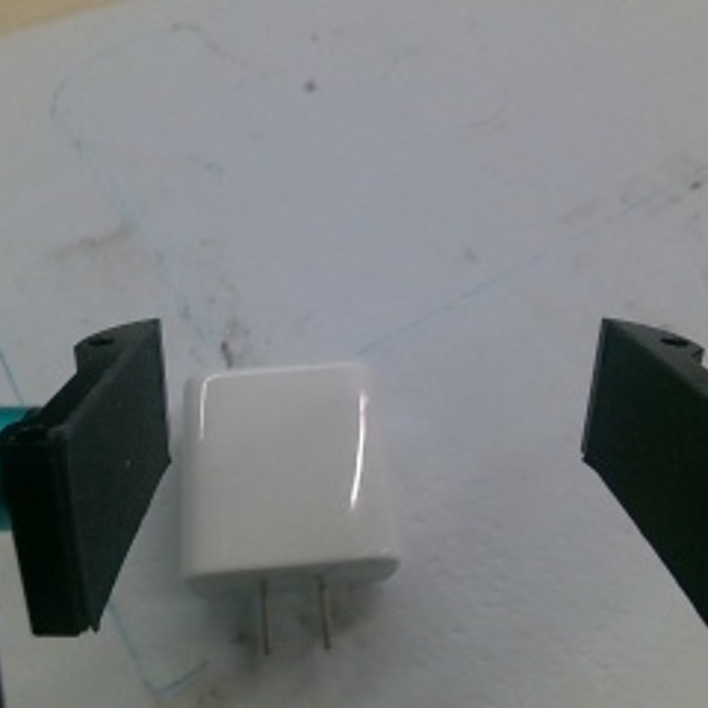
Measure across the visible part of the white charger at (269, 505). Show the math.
Physical span ≈ 4.6 cm
Opposite edges: (181, 505), (390, 505)
Span in the image = 390 − 181 = 209 px
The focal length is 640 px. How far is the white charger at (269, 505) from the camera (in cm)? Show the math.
Distance = focal length × physical span ÷ span in the image = 640 × 4.6 ÷ 209 = 14.1 cm
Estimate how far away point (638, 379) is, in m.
0.095
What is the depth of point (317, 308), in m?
0.201
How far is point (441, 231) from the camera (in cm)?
21.9
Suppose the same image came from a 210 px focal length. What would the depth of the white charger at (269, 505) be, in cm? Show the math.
Distance = focal length × physical span ÷ span in the image = 210 × 4.6 ÷ 209 = 4.6 cm
